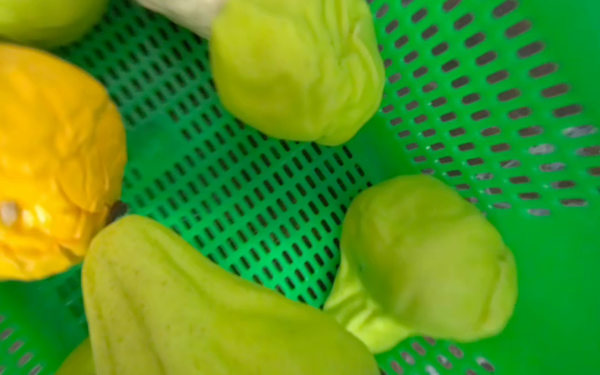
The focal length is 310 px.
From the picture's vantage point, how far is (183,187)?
0.157 metres

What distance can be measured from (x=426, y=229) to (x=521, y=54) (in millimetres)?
61

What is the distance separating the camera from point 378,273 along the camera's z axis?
136 mm

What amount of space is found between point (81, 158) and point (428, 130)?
14.4 centimetres

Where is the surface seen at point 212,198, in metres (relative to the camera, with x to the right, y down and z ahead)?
(-0.048, 0.006, 0.161)

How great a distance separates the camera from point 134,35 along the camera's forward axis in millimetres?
151

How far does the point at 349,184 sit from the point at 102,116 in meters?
0.129

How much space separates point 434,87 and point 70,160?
0.141 m

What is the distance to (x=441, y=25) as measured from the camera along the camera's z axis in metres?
0.129

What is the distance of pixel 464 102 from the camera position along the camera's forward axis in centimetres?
13.9

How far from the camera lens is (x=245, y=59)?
0.110 m

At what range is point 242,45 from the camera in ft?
0.359

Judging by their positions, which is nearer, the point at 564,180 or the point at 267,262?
the point at 564,180

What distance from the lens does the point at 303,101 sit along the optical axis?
0.377 ft

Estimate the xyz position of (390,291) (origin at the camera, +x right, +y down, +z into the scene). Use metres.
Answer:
(0.034, 0.039, 0.132)

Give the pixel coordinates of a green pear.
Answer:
(225, 348)

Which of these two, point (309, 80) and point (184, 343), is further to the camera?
point (309, 80)

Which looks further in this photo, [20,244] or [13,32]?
[13,32]
